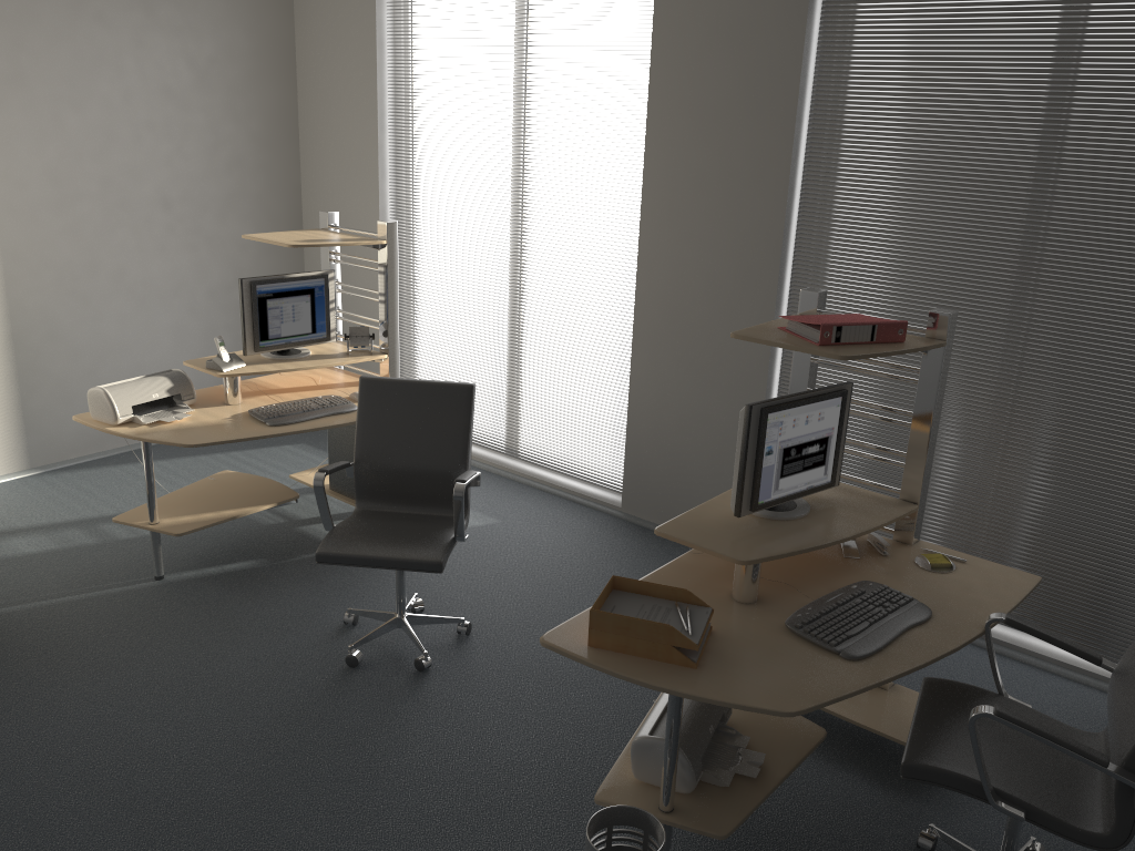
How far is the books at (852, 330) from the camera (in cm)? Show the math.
Endpoints: (786, 328), (907, 328)
Physical size ≈ 39.9 cm
Size in the image = 907 − 786 = 121 px
Focal length ≈ 980 px
Depth = focal length × physical size / size in the image = 980 × 39.9 / 121 = 323.2 cm
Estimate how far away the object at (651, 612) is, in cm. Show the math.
Endpoints: (591, 607), (707, 629)
Physical size ≈ 33.2 cm
Size in the image = √((707 − 591)² + (629 − 607)²) = 118 px
Depth = focal length × physical size / size in the image = 980 × 33.2 / 118 = 275.7 cm
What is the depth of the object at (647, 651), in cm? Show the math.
Endpoints: (588, 645), (703, 648)
Physical size ≈ 32.4 cm
Size in the image = √((703 − 588)² + (648 − 645)²) = 115 px
Depth = focal length × physical size / size in the image = 980 × 32.4 / 115 = 276.1 cm
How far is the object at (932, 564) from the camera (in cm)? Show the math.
Endpoints: (914, 560), (954, 565)
Physical size ≈ 13.5 cm
Size in the image = √((954 − 914)² + (565 − 560)²) = 40 px
Depth = focal length × physical size / size in the image = 980 × 13.5 / 40 = 330.8 cm
